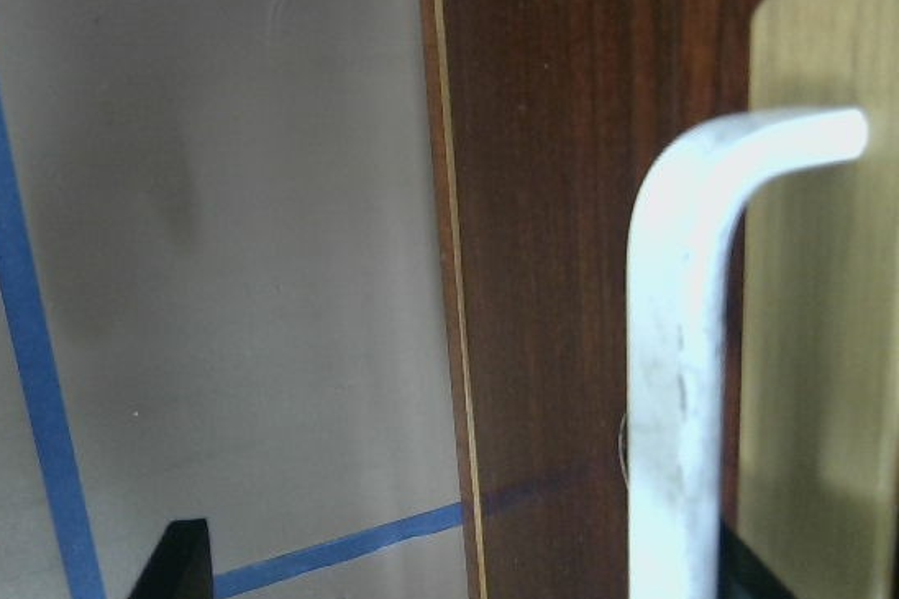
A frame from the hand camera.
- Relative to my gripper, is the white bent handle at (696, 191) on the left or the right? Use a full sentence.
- In this image, the white bent handle at (696, 191) sits on the gripper's right.
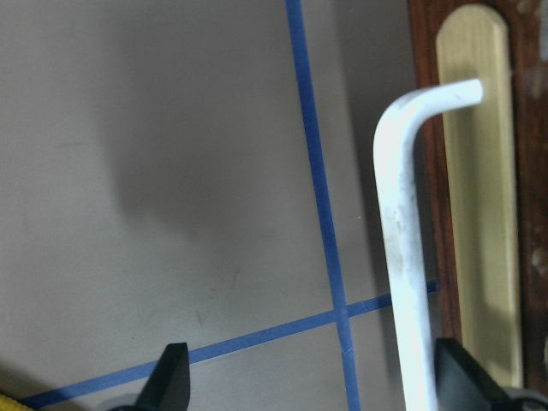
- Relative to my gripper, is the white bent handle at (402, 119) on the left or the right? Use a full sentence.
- In this image, the white bent handle at (402, 119) sits on the gripper's right.
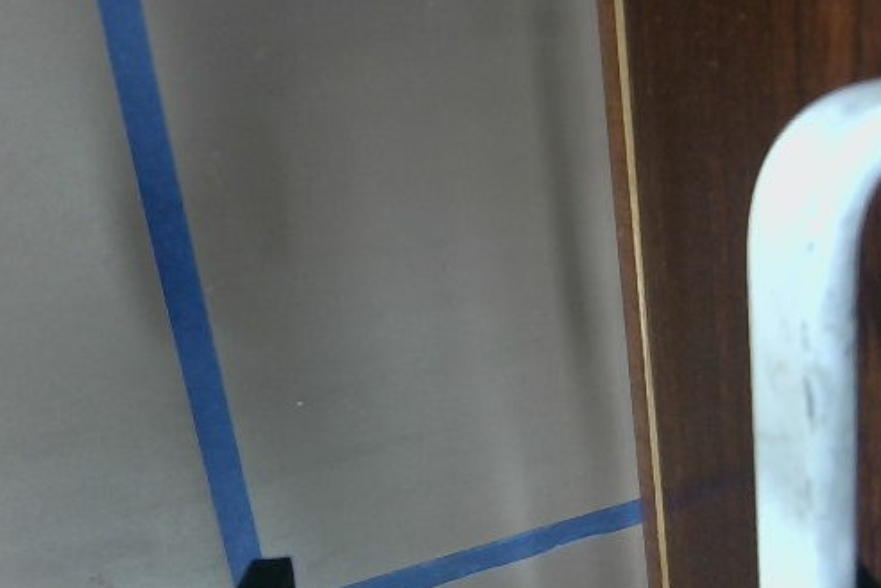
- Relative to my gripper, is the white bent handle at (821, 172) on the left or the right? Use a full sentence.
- In this image, the white bent handle at (821, 172) sits on the gripper's right.
